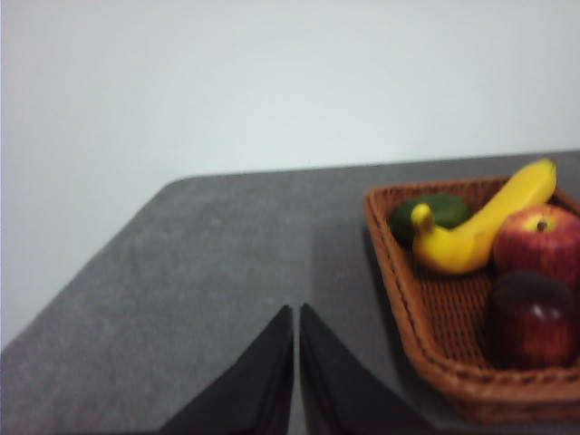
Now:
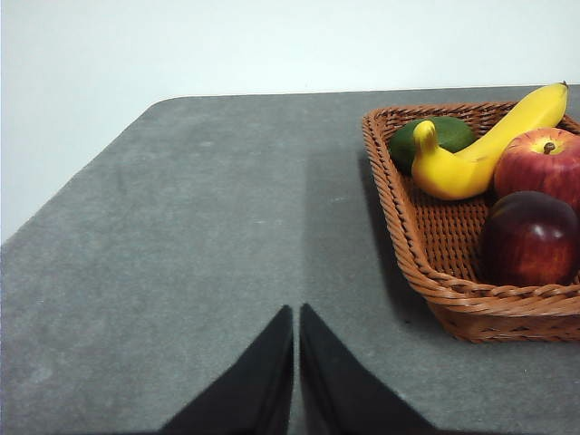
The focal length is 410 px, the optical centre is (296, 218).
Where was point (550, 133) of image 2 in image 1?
[542, 211]
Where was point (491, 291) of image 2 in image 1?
[495, 376]
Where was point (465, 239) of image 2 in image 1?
[470, 315]
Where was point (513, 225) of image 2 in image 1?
[512, 305]
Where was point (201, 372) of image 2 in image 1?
out of view
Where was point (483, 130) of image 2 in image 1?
[478, 205]
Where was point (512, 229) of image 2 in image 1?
[512, 310]
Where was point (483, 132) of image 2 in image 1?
[479, 208]
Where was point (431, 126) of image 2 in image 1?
[427, 210]
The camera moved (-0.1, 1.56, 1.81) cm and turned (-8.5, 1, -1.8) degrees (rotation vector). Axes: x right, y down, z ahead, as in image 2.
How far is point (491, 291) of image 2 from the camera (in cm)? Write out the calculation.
In image 1: (495, 376)
Lens distortion: small
Corrected for the turn = (495, 376) rotated by (8.5, -1, 1.8) degrees = (474, 314)
Parallax in y = 314 - 291 = 23 px
Pixels from centre = 314 - 218 = 96 px
Depth = (focal length * move down - pixels from centre * move ahead) / parallax = (410 * 1.56 - 96 * 1.81) / 23 = (639.6 - 173.76) / 23 = 465.84 / 23 = 20.3 cm
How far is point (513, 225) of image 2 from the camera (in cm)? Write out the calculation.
In image 1: (512, 305)
Lens distortion: small
Corrected for the turn = (512, 305) rotated by (8.5, -1, 1.8) degrees = (497, 249)
Parallax in y = 249 - 225 = 24 px
Pixels from centre = 249 - 218 = 31 px
Depth = (focal length * move down - pixels from centre * move ahead) / parallax = (410 * 1.56 - 31 * 1.81) / 24 = (639.6 - 56.11) / 24 = 583.49 / 24 = 24.3 cm
